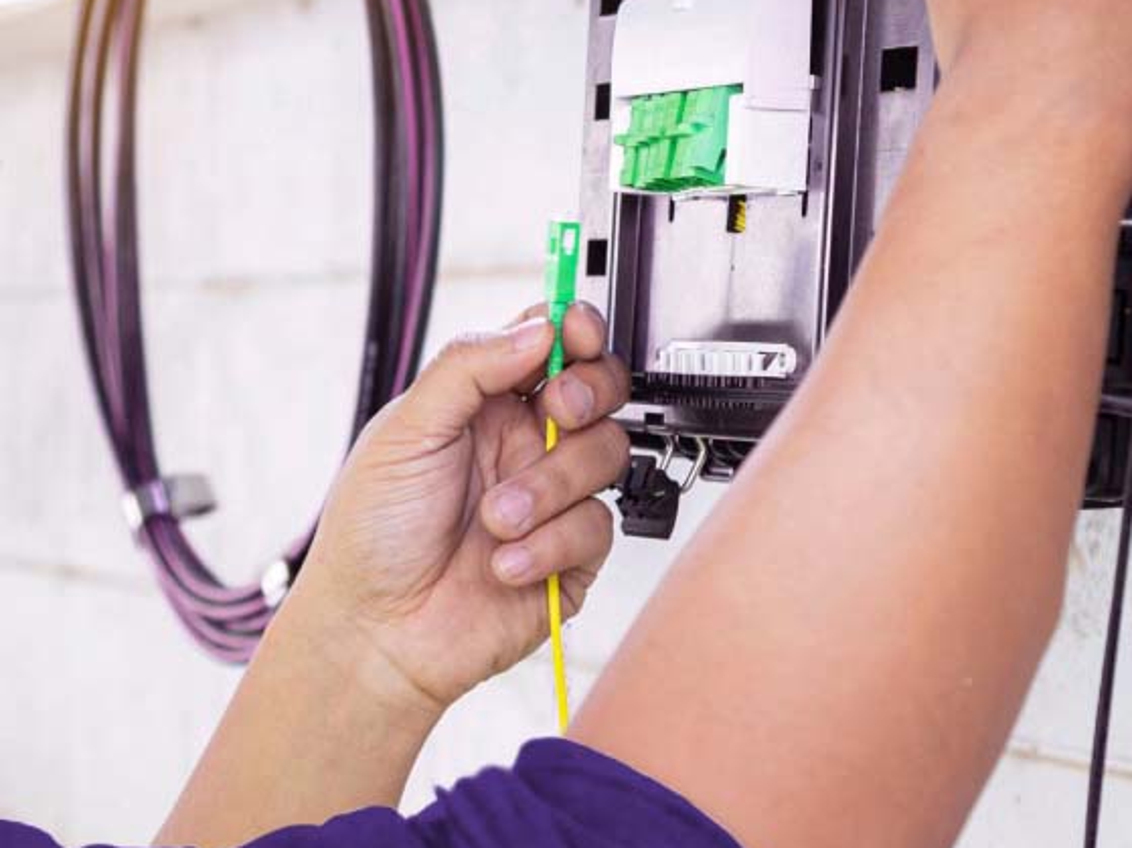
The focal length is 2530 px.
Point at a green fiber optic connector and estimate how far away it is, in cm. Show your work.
Pixel: (559, 280)
Opposite edges: (553, 375), (563, 219)
Span in pixels = √((563 − 553)² + (375 − 219)²) = 156 px
Real span ≈ 5.1 cm
Distance from the camera = focal length × real span ÷ span in pixels = 2530 × 5.1 ÷ 156 = 82.7 cm
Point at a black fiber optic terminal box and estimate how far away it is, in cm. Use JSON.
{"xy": [683, 3], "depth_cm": 83.4}
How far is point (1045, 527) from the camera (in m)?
0.61
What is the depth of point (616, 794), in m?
0.58
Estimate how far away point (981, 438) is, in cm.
60.0
